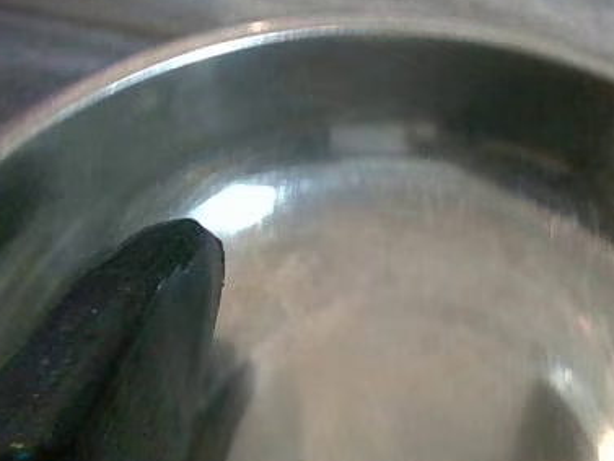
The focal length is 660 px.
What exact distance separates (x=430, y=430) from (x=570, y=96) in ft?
0.233

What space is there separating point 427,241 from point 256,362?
4.2cm

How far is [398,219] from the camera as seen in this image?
0.135 metres

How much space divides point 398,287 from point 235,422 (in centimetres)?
3.9

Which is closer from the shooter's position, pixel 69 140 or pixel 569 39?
pixel 69 140

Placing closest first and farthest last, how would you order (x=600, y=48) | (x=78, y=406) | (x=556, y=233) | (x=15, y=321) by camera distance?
(x=78, y=406) → (x=15, y=321) → (x=556, y=233) → (x=600, y=48)

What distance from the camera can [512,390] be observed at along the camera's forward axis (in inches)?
4.63

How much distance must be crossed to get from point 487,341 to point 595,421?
0.023m

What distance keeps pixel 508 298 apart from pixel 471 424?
2.7 centimetres

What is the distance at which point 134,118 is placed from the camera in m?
0.119

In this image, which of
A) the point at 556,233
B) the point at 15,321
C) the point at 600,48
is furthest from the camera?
the point at 600,48

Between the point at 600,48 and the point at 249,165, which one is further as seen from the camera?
the point at 600,48

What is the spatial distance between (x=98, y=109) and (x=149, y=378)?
5.8 cm

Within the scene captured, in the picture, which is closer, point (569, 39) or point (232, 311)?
point (232, 311)

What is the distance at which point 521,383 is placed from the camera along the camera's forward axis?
4.66 inches

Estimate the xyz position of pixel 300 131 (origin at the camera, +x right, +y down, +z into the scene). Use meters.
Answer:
(-0.001, -0.020, 0.133)

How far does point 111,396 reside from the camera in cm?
6.5

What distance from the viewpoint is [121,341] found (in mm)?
68

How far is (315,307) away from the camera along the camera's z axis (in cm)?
12.5

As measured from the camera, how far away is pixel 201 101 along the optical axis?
0.125 m

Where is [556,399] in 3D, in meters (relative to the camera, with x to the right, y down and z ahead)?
(0.045, 0.031, 0.117)

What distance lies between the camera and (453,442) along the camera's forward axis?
0.112 meters

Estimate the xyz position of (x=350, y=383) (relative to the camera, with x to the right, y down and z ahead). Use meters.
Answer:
(0.008, 0.027, 0.118)
